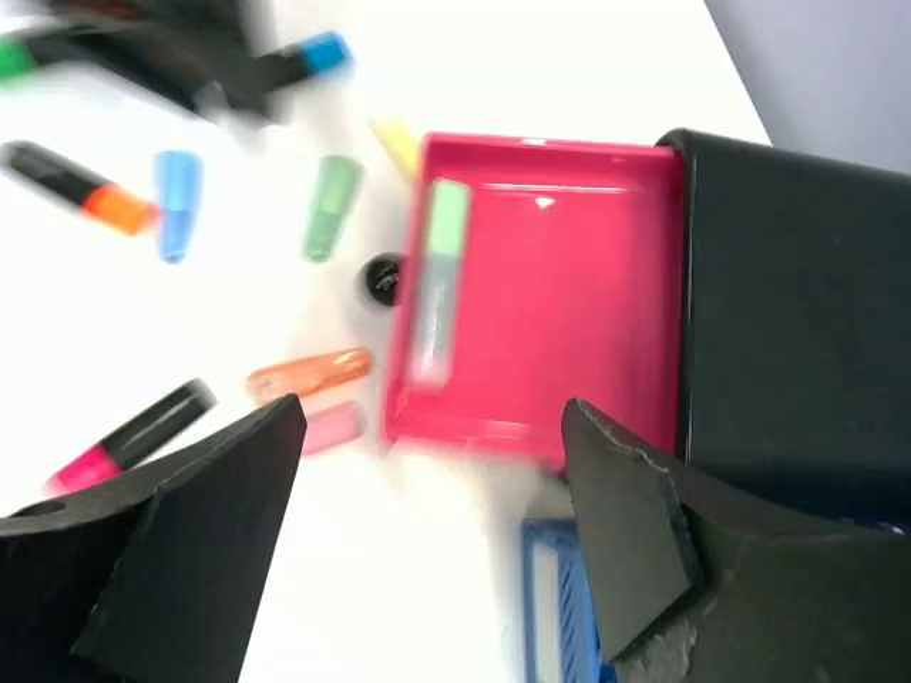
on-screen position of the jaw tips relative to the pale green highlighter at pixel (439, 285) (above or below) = Below.
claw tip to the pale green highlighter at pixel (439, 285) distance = 17 centimetres.
